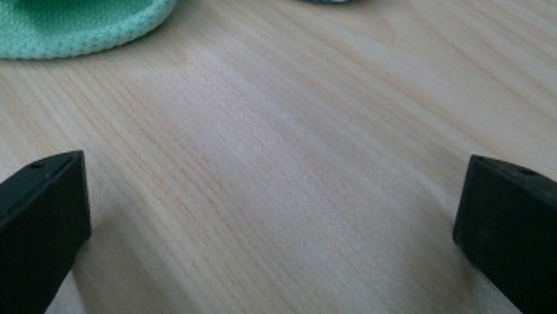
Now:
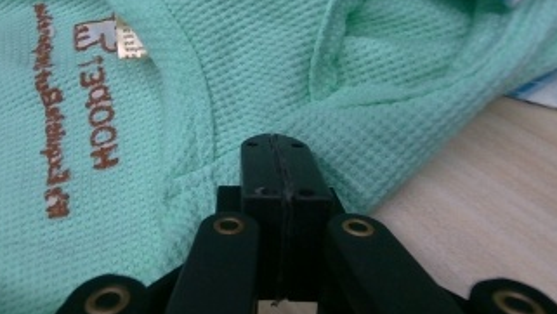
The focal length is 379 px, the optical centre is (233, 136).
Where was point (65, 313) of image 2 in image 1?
on the gripper
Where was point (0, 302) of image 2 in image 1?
out of view
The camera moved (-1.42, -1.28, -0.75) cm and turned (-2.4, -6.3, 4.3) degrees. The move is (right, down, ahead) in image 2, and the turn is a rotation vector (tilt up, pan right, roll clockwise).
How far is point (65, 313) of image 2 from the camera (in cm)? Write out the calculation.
In image 1: it moves with the camera, so can't triangulate
Depth ≈ 5.3 cm
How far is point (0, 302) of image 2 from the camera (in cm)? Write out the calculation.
In image 1: out of view, so can't triangulate
Depth ≈ 8.8 cm
